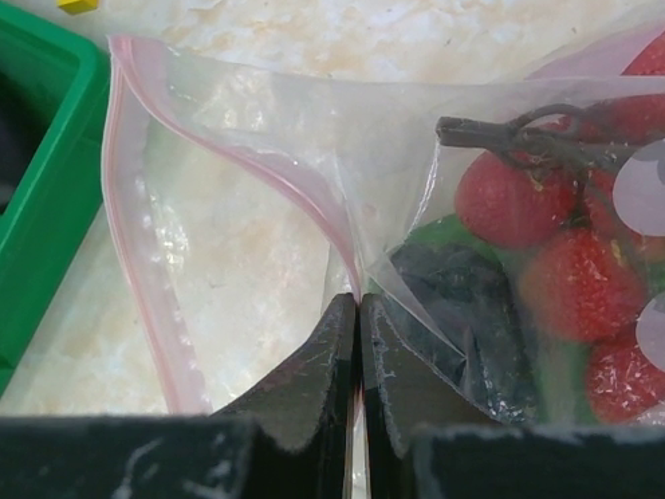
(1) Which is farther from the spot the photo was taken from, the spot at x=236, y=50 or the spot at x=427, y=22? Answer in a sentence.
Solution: Depth comparison of the spot at x=236, y=50 and the spot at x=427, y=22: the farther is the spot at x=236, y=50.
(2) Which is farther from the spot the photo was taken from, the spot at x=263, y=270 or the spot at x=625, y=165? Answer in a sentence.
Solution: Depth comparison of the spot at x=263, y=270 and the spot at x=625, y=165: the farther is the spot at x=263, y=270.
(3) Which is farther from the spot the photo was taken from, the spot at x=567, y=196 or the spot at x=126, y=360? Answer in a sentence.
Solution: Depth comparison of the spot at x=567, y=196 and the spot at x=126, y=360: the farther is the spot at x=126, y=360.
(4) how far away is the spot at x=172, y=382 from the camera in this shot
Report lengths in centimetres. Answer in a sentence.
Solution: The range from the camera to the spot at x=172, y=382 is 32.3 cm.
